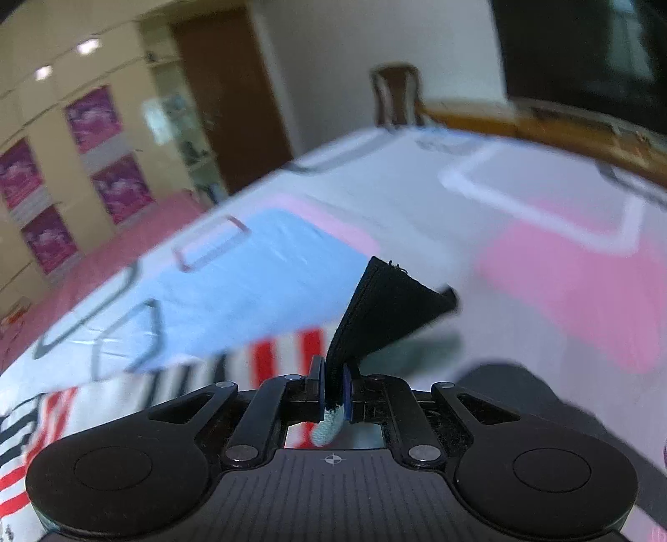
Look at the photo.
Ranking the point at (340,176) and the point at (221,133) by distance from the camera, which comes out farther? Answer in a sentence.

Of the point at (340,176) and the point at (221,133), the one sitting further away is the point at (221,133).

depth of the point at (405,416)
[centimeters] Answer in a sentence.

The z-distance from the camera to the point at (405,416) is 6.8 centimeters.

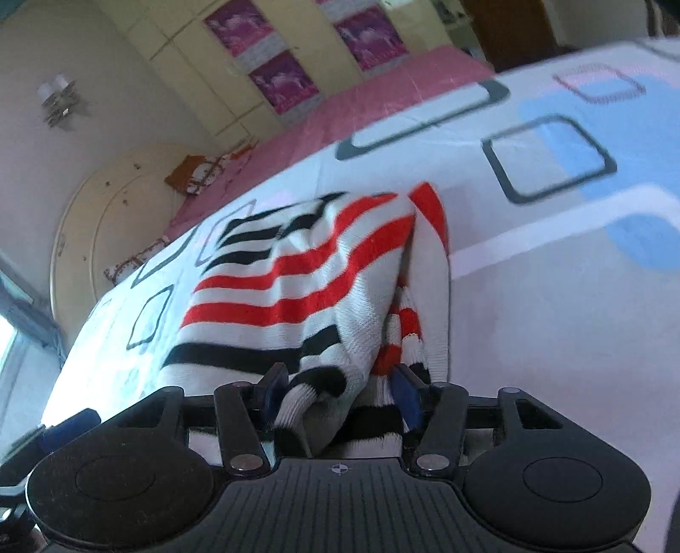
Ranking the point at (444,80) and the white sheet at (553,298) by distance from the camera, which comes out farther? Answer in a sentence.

Of the point at (444,80) and the white sheet at (553,298), the one sitting further away is the point at (444,80).

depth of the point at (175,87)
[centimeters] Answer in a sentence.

The z-distance from the camera to the point at (175,87) is 188.2 centimeters.

